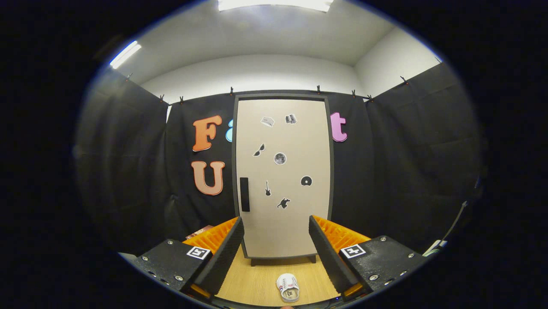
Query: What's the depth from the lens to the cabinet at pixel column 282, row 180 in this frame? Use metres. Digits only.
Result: 0.497
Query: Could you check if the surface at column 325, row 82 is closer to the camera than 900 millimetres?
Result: Nope
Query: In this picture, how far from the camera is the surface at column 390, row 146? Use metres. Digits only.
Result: 0.875
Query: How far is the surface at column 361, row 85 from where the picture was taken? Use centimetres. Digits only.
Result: 151.2
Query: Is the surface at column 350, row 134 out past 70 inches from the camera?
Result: Nope
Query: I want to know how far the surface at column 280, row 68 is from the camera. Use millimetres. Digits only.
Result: 1447
